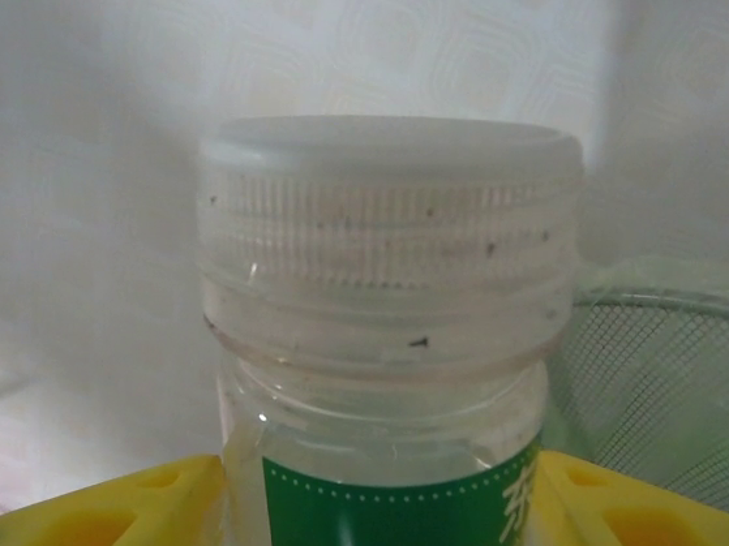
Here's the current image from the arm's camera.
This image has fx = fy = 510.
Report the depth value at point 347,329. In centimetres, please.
7.8 centimetres.

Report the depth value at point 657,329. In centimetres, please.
20.0 centimetres.

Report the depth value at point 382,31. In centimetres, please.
23.5 centimetres.

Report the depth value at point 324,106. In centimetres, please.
25.3 centimetres.

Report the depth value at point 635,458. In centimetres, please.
23.5 centimetres.

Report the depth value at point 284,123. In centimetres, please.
24.3 centimetres.

